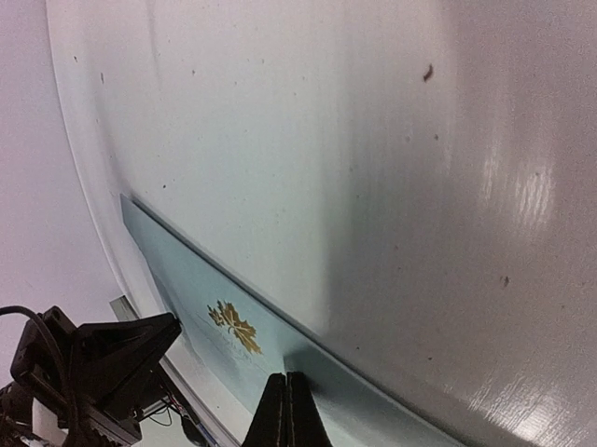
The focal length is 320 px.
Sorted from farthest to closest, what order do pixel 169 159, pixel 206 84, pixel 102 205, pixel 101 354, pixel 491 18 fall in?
pixel 102 205, pixel 101 354, pixel 169 159, pixel 206 84, pixel 491 18

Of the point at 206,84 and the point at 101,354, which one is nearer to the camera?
the point at 206,84

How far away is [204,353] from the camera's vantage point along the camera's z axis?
0.608 ft

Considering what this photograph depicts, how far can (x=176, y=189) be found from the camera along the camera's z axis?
0.358ft

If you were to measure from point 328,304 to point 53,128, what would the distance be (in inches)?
21.55

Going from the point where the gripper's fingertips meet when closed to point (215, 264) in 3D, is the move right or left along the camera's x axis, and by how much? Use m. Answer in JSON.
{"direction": "left", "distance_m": 0.026}

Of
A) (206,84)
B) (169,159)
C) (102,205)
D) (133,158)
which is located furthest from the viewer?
(102,205)

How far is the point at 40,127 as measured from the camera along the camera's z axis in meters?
0.389

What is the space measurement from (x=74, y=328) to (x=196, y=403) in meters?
0.231

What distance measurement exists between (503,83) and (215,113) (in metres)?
0.062

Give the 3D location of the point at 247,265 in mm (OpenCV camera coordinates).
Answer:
(-12, 12, 89)

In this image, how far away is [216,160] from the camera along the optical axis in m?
0.079

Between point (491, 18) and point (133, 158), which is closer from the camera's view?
point (491, 18)

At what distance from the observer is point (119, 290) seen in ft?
1.869

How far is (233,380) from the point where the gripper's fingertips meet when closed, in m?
0.082

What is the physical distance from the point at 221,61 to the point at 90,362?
0.187m

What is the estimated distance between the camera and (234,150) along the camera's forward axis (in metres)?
0.072

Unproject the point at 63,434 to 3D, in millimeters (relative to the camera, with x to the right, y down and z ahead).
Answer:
(-151, 140, 143)

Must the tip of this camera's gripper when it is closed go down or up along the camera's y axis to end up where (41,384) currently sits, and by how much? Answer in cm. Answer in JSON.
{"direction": "down", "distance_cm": 4.3}

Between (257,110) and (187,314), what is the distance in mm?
143

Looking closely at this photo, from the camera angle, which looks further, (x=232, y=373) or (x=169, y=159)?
(x=232, y=373)

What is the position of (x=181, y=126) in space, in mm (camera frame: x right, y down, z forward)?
(-33, -29, 88)

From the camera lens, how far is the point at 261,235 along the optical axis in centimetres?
7.7

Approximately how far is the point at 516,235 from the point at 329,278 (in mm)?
38

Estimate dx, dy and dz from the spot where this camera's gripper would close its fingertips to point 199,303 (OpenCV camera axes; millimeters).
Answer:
(-42, -16, 46)

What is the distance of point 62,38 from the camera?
0.230 metres

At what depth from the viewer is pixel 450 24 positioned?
0.029m
